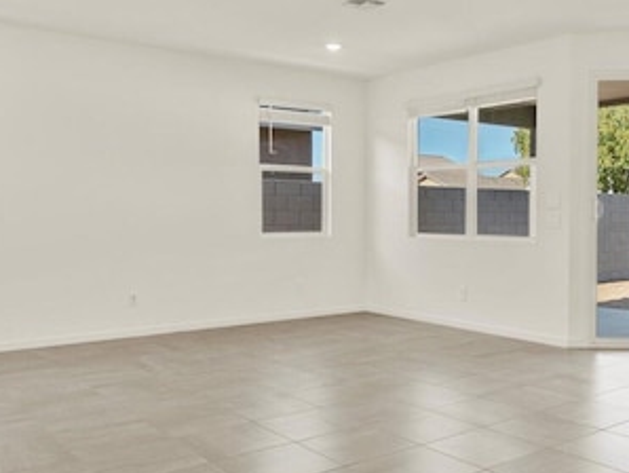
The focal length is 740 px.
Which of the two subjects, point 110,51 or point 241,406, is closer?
point 241,406

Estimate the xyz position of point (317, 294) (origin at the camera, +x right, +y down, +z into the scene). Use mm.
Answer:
(62, 578, 7538)

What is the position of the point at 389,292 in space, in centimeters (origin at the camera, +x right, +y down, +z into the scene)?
(78, 57, 752)

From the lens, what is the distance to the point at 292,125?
7.41m

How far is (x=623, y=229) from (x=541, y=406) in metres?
3.78

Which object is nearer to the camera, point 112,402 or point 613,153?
point 112,402

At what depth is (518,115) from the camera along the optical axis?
20.4 feet

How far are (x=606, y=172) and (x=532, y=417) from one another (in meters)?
2.92

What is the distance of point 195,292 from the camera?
6809 millimetres

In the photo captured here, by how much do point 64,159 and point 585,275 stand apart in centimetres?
415

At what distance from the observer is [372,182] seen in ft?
25.3

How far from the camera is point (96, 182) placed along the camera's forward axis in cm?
628

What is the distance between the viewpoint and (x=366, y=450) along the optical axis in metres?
3.35

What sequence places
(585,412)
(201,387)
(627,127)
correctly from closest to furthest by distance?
(585,412)
(201,387)
(627,127)

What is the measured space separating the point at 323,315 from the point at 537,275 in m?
2.44

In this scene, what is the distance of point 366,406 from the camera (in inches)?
162

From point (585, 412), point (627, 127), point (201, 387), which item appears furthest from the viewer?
point (627, 127)

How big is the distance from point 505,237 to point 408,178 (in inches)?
53.6

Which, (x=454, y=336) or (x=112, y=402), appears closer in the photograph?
(x=112, y=402)

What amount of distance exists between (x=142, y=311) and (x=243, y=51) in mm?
2388

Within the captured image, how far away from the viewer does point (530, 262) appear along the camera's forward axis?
5.90 m

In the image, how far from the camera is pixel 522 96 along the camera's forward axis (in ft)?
19.5
